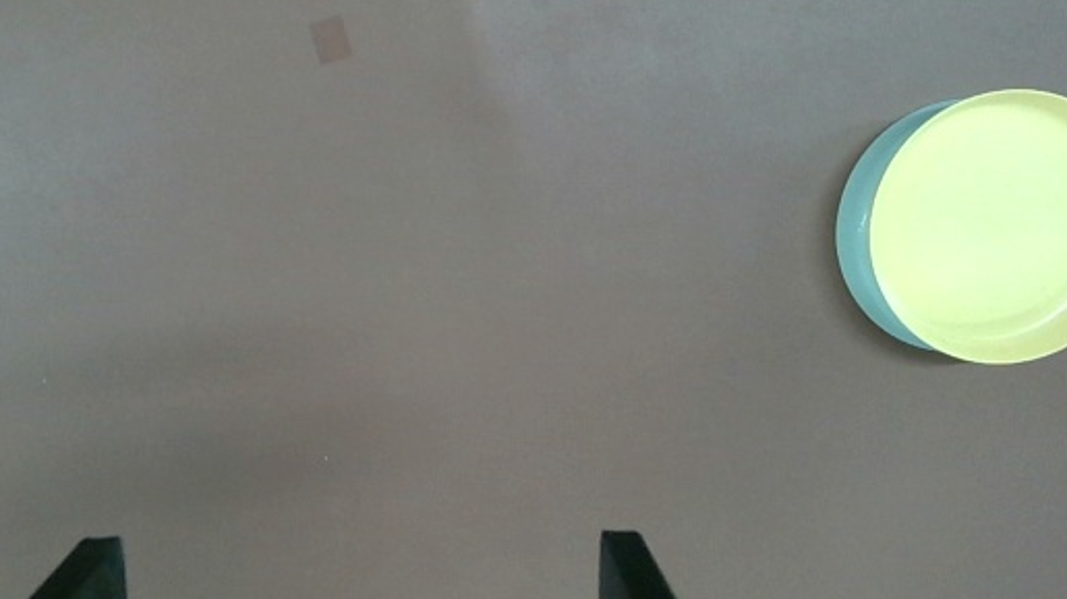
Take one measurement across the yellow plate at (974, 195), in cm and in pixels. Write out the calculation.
True span ≈ 17.8 cm
Opposite edges: (971, 98), (971, 359)
Apparent span = 359 − 98 = 261 px
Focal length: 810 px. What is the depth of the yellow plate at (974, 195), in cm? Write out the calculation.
Depth = focal length × true span / apparent span = 810 × 17.8 / 261 = 55.2 cm
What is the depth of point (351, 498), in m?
0.600
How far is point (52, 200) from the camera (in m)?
0.581
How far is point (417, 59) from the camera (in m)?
0.563
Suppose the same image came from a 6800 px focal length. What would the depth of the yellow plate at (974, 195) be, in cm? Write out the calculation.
Depth = focal length × true span / apparent span = 6800 × 17.8 / 261 = 463.8 cm
